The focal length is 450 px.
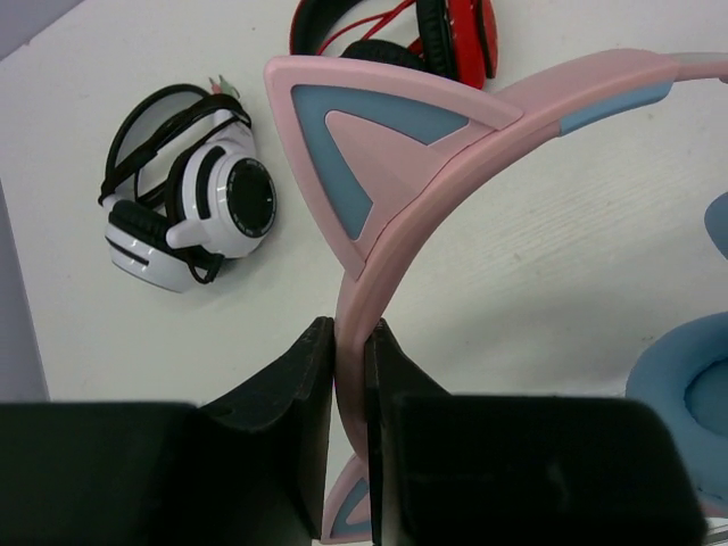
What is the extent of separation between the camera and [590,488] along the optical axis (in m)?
0.030

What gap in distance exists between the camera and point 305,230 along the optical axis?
1.336 ft

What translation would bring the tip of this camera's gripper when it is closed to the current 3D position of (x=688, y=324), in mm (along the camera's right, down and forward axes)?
(141, 3, 35)

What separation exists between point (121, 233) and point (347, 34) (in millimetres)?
268

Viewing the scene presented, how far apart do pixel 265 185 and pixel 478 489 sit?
0.376 meters

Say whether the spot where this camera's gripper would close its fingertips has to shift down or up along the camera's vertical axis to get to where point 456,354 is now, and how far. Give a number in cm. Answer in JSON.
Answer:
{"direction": "down", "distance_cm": 4.4}

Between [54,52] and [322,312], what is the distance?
1.541 feet

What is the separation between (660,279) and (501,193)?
0.131 meters

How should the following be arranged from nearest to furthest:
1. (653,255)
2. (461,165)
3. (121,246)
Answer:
(461,165) < (653,255) < (121,246)

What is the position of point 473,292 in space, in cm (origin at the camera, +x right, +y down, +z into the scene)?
(8.6, 1.1, 35.8)

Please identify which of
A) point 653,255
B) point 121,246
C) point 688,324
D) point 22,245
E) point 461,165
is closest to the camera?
point 461,165

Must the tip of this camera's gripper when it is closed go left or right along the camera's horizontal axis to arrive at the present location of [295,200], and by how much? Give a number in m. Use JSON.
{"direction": "left", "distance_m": 0.061}

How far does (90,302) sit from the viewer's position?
47.4 cm

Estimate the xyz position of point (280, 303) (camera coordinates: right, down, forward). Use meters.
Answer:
(-0.079, 0.022, 0.408)

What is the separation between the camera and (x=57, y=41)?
527 mm

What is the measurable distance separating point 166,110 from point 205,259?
18.6cm

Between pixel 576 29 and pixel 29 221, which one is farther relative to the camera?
pixel 29 221

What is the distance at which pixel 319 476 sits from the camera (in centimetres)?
10.3

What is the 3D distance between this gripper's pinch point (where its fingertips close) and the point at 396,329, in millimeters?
228

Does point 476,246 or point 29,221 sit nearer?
point 476,246

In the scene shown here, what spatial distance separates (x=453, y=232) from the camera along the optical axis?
1.205ft

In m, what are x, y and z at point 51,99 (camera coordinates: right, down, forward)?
(-0.374, -0.212, 0.520)

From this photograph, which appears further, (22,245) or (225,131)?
(22,245)

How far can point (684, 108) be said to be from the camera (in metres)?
0.326

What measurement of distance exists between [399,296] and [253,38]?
303 millimetres

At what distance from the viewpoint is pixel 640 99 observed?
8.9 cm

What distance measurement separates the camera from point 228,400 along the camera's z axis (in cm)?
8.1
